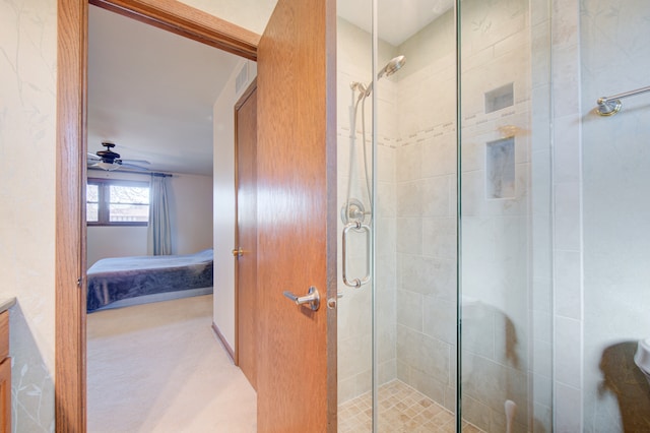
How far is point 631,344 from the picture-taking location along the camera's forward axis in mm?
958

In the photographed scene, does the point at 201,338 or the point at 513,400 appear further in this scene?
the point at 201,338

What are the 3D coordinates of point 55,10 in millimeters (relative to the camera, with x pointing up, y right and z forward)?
(763, -1000, 924)

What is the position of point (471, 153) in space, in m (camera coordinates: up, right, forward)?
(0.34, 0.80, 1.36)

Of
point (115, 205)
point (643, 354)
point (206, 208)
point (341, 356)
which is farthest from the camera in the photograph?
point (206, 208)

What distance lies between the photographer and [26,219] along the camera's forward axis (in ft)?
2.94

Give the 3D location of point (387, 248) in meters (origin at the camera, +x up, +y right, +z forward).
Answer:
(-0.21, 0.41, 1.65)

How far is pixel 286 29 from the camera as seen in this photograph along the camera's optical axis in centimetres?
104

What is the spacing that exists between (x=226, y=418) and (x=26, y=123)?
1.79m

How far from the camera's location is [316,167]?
85 cm

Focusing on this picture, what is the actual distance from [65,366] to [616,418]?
2146 mm

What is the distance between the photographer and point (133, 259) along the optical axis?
15.4ft

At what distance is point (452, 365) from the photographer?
4.87ft

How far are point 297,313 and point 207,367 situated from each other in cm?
170

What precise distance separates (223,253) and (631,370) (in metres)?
2.72

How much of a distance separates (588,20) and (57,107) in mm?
2129

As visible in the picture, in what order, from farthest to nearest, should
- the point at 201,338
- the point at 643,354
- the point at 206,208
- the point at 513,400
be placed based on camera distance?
1. the point at 206,208
2. the point at 201,338
3. the point at 513,400
4. the point at 643,354

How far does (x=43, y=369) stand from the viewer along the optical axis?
91 centimetres

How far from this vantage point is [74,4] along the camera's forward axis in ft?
3.13

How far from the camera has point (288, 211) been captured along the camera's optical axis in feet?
3.38

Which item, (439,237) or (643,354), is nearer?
(643,354)

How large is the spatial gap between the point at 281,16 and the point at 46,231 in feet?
4.13

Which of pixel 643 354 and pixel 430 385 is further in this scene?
pixel 430 385
